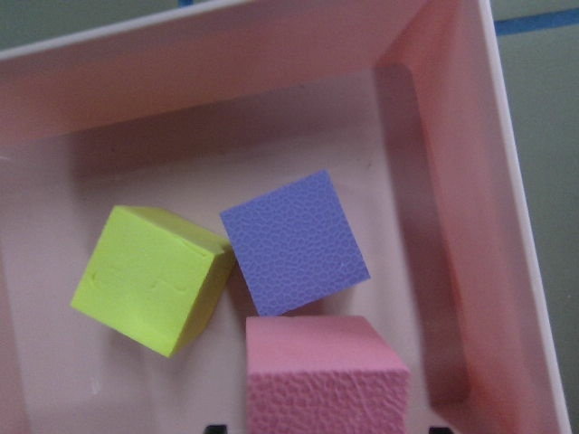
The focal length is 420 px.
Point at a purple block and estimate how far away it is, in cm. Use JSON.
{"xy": [298, 255], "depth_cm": 21.4}
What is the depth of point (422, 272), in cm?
26.7
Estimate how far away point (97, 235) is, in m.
0.29
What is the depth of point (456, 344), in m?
0.26
